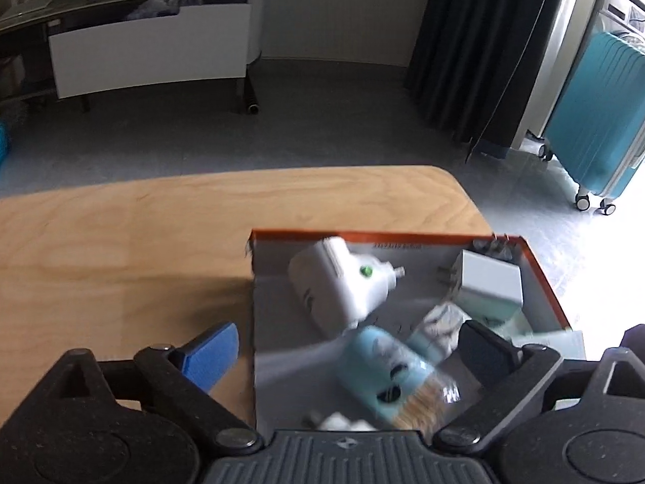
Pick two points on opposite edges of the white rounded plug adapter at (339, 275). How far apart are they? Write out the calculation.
Real size ~ 5.6 cm
Endpoints: (312, 244), (372, 312)
Size in the image = sqrt((372 - 312)**2 + (312 - 244)**2) = 91 px
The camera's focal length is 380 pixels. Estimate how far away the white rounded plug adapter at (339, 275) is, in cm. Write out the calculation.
Distance = focal length * real size / size in the image = 380 * 5.6 / 91 = 23.4 cm
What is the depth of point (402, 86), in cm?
153.6
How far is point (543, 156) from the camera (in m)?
1.37
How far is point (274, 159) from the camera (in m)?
1.01
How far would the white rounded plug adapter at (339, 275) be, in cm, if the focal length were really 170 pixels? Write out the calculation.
Distance = focal length * real size / size in the image = 170 * 5.6 / 91 = 10.5 cm
